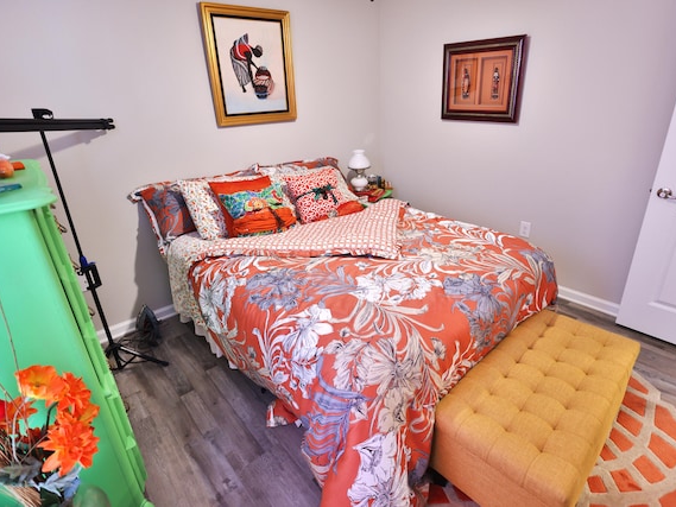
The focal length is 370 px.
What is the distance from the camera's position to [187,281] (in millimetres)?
2174

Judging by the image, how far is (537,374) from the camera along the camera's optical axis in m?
1.41

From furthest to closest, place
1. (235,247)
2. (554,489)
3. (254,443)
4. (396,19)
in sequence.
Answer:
1. (396,19)
2. (235,247)
3. (254,443)
4. (554,489)

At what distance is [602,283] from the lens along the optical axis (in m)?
2.46

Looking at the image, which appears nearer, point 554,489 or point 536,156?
point 554,489

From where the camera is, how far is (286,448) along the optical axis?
5.46ft

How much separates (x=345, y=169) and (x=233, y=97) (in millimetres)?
1187

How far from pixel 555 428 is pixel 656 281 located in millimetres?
1498

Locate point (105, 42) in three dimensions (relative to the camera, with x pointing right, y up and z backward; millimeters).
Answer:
(-1306, 1188, -2139)

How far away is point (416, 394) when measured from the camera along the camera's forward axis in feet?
3.99

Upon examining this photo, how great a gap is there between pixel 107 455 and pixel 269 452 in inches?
27.7

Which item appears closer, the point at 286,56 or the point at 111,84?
the point at 111,84

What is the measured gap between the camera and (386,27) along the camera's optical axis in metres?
3.21

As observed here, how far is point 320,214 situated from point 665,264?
79.9 inches

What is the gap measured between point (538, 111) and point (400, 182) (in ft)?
4.46

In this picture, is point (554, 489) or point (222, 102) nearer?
point (554, 489)

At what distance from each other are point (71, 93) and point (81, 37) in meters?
0.30

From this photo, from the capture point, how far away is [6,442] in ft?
2.65

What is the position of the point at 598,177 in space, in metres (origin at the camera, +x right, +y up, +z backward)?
(1.64, 0.48, -2.33)

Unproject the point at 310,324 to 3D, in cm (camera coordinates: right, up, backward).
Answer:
(-10, -26, -137)

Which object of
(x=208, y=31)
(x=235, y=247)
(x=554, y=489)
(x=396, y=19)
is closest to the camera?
(x=554, y=489)

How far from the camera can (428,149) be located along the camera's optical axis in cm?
324

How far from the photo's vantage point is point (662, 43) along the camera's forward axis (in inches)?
76.2
